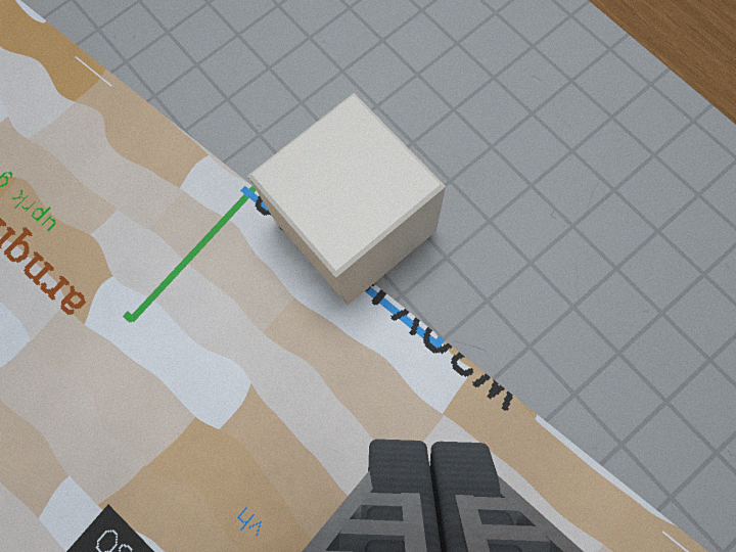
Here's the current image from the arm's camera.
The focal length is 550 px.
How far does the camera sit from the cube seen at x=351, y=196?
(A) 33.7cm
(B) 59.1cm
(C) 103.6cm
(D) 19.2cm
D
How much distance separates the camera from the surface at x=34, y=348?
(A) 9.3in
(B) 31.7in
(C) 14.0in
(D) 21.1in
A
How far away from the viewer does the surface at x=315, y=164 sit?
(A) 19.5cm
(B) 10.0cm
A
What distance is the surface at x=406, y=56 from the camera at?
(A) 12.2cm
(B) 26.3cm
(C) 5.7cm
B
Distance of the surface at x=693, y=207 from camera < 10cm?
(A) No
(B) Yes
A
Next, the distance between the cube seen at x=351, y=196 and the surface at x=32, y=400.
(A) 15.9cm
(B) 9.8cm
A
